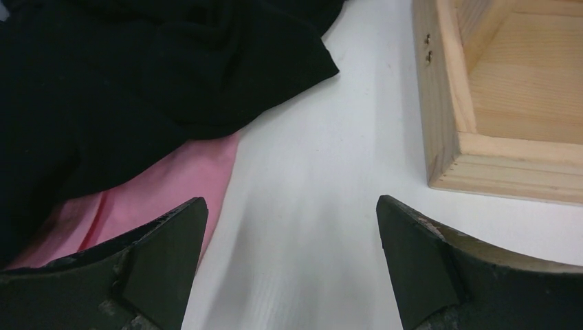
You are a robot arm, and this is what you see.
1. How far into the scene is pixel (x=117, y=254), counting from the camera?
about 79 millimetres
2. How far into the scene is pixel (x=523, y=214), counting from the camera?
about 207 millimetres
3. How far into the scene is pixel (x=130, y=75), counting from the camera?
about 190 millimetres
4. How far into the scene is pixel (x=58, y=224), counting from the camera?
about 191 millimetres
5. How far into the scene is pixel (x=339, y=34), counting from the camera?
about 307 millimetres
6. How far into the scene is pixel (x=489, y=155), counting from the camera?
about 175 millimetres
